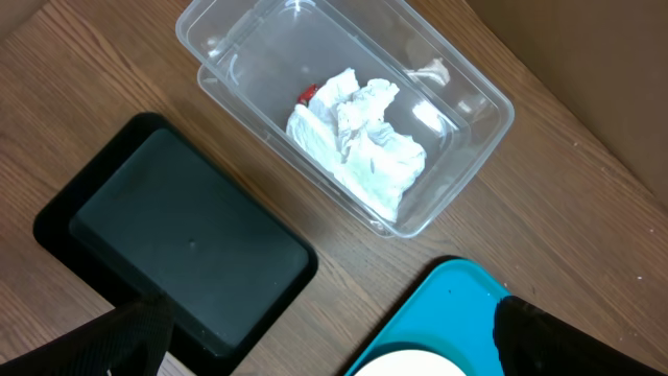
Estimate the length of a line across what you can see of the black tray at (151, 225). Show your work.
True size ≈ 27.7 cm
Edge pixels: (86, 167), (269, 325)
Size in the image = √((269 − 86)² + (325 − 167)²) = 242 px
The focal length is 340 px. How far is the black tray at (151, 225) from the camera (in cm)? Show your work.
Depth = focal length × true size ÷ size in the image = 340 × 27.7 ÷ 242 = 38.9 cm
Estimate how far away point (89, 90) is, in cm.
40.7
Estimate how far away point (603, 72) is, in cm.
38.8
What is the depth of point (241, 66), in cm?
42.6
